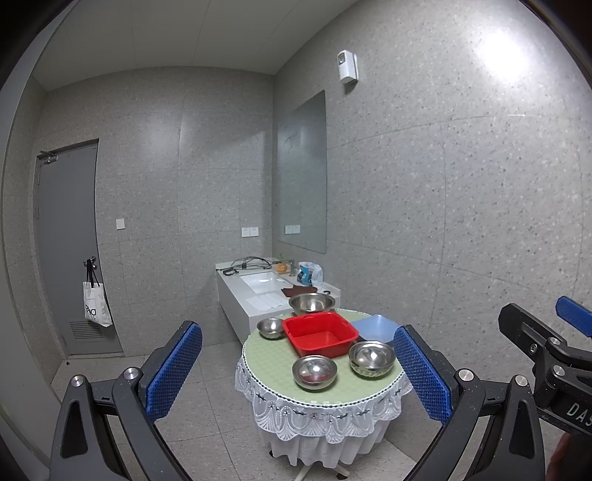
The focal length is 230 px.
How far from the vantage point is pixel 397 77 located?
2.555 feet

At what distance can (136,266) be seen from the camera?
1.674m

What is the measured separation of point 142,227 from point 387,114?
6.651 ft

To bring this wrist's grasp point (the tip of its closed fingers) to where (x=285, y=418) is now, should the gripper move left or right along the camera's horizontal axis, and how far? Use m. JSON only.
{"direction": "left", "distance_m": 0.050}

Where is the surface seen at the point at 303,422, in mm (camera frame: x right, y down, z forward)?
(5, 470, 552)

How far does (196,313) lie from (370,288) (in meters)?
1.658

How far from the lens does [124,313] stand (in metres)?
1.662

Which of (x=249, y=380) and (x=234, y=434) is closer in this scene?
(x=249, y=380)

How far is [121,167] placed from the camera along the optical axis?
1441 millimetres

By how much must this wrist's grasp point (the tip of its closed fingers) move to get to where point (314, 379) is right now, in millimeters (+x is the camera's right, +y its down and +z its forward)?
(35, 292, 449)

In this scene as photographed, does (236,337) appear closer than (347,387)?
No

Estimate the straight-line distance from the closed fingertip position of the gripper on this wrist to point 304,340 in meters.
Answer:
0.755

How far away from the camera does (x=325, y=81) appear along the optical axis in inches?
48.44

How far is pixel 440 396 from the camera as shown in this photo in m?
0.074

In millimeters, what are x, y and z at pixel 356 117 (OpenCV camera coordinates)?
(307, -819, 1079)

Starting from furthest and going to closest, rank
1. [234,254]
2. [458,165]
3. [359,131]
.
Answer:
1. [234,254]
2. [359,131]
3. [458,165]

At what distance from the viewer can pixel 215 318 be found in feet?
6.911

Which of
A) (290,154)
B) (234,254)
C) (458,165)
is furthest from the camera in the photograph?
(234,254)

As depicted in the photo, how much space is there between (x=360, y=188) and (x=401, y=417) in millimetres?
1334

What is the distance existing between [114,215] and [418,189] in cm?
227.5

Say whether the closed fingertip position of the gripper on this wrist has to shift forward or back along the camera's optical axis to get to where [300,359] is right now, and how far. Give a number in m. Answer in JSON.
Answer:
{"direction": "forward", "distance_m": 0.512}

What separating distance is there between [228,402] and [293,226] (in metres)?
1.480

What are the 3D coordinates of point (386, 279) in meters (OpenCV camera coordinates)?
(0.419, 0.085, 1.088)

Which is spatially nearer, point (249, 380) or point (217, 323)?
point (249, 380)

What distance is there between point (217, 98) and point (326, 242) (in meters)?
1.798

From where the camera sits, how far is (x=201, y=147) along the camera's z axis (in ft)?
5.782

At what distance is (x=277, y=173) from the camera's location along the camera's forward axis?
1984 mm
